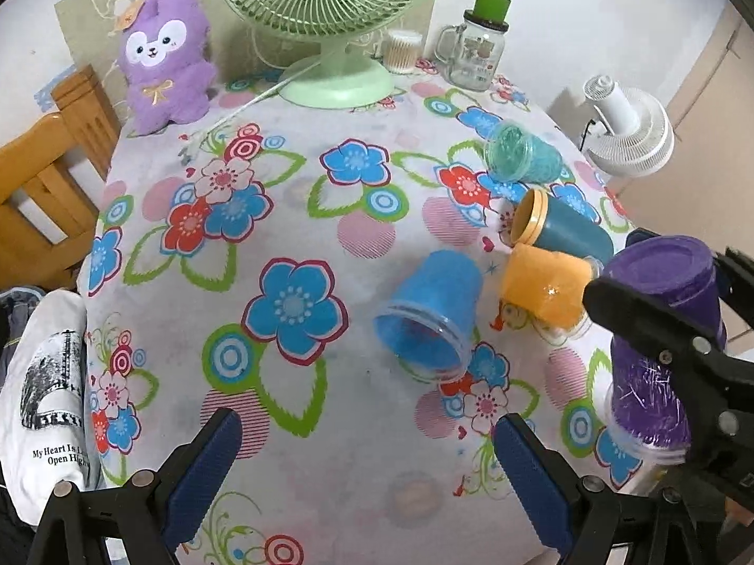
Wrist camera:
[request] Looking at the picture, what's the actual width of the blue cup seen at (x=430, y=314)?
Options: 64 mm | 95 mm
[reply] 64 mm
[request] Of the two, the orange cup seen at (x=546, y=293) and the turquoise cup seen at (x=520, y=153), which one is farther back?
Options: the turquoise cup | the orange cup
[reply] the turquoise cup
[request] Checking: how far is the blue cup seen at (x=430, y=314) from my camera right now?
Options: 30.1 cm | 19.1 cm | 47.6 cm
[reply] 19.1 cm
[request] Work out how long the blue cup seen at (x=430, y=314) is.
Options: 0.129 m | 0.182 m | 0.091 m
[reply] 0.091 m
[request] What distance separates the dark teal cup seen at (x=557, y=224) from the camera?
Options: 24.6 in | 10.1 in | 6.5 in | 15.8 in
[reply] 10.1 in
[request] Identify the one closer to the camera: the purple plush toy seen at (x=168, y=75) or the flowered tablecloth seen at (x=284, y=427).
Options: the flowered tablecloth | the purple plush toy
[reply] the flowered tablecloth
